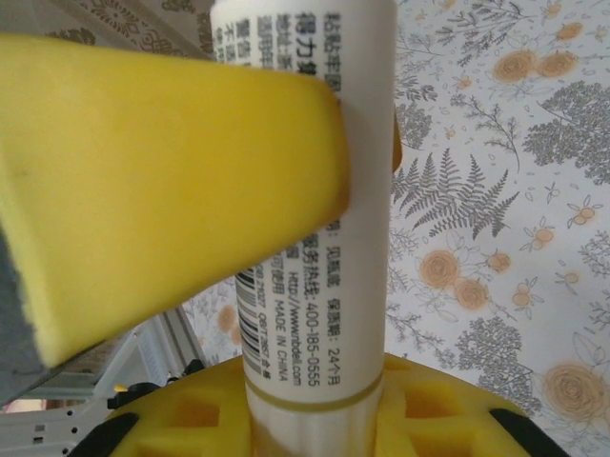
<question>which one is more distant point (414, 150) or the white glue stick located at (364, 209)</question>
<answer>point (414, 150)</answer>
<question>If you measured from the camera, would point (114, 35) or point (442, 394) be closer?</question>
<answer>point (442, 394)</answer>
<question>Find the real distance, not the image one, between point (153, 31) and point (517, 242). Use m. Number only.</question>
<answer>0.529</answer>
